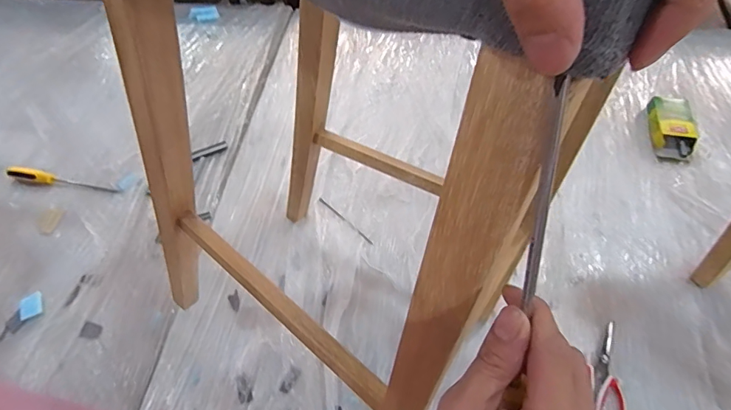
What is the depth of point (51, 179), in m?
1.00
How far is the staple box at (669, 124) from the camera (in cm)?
96.2
